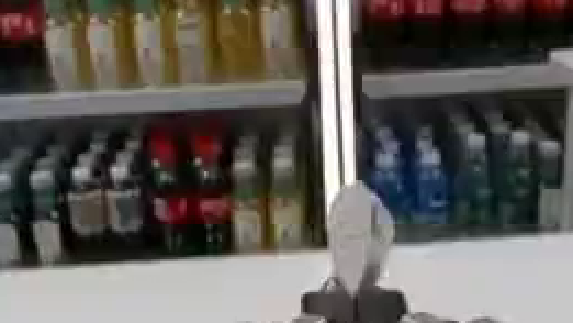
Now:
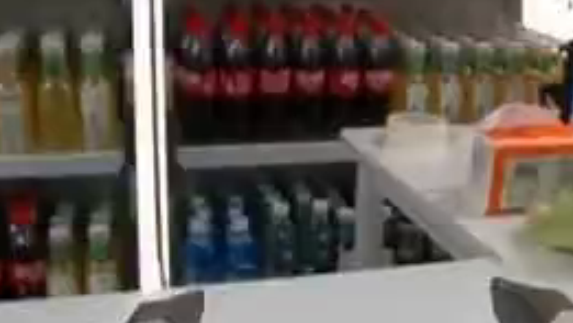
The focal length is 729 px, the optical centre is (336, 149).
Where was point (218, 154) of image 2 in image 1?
[409, 82]
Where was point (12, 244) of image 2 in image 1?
[198, 178]
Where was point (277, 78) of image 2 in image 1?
out of view
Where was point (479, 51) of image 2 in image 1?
out of view
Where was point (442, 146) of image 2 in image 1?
out of view
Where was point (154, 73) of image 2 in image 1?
out of view
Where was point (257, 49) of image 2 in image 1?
out of view
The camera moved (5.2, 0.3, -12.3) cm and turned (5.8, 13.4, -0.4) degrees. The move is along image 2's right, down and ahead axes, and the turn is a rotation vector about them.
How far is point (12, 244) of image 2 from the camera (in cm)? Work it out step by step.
In image 1: (198, 178)
Lens distortion: small
With the camera's turn undone = (198, 178) rotated by (-5.8, -13.4, 0.4) degrees = (7, 256)
Shift in y = 256 - 244 = 12 px
Pixels from centre = 256 - 149 = 107 px
Depth = (focal length · move down - pixels from centre · move ahead) / shift = (729 · 0.3 - 107 · (-12.3)) / 12 = (218.7 - (-1316.1)) / 12 = 1534.8 / 12 = 127.9 cm
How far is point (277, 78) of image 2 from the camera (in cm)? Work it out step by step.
In image 1: out of view, so can't triangulate
Estimated depth ≈ 139.1 cm
